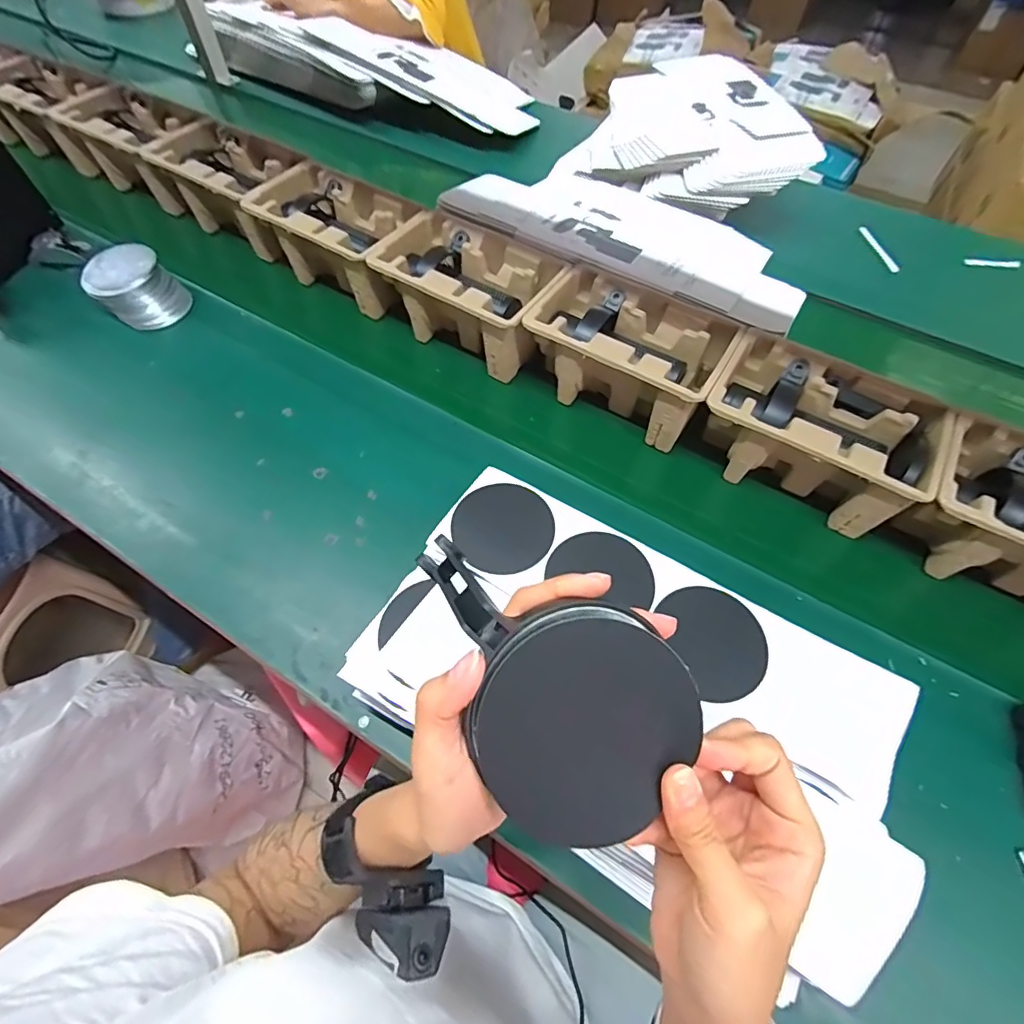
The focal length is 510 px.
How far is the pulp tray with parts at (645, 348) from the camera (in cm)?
63.6
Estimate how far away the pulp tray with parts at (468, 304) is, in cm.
69.1
